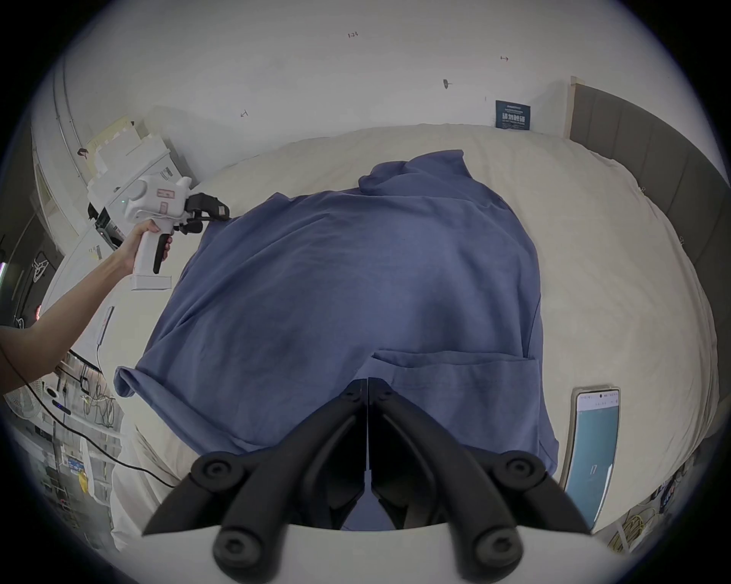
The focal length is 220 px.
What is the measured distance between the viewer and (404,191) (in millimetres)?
318

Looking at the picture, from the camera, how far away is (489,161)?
0.378 metres

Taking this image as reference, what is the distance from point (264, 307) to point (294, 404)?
0.412ft

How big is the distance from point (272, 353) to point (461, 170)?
0.418m

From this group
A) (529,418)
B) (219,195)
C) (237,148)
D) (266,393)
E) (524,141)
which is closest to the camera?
(529,418)

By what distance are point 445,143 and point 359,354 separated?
0.592m

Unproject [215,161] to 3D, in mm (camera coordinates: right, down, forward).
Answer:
(-941, -823, 981)

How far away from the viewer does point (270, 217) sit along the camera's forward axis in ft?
1.162

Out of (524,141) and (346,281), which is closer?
(346,281)

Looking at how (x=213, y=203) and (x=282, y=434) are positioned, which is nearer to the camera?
(x=282, y=434)

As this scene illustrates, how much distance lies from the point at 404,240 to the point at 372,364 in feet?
0.500

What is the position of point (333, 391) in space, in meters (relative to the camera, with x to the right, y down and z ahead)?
(-0.029, 0.092, 0.186)

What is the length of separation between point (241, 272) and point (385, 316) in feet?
0.718

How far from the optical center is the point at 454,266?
0.232 m

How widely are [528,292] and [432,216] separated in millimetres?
157

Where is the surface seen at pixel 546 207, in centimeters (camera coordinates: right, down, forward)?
(31.0, -14.5, 26.5)

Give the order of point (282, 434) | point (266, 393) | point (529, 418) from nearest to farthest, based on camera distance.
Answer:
point (529, 418) → point (282, 434) → point (266, 393)

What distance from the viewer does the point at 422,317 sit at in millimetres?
213

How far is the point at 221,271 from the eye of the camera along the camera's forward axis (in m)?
0.305

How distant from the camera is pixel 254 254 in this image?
30.1cm

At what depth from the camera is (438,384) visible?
0.556 feet

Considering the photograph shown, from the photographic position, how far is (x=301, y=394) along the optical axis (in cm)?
19.0

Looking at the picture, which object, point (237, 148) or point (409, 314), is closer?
point (409, 314)
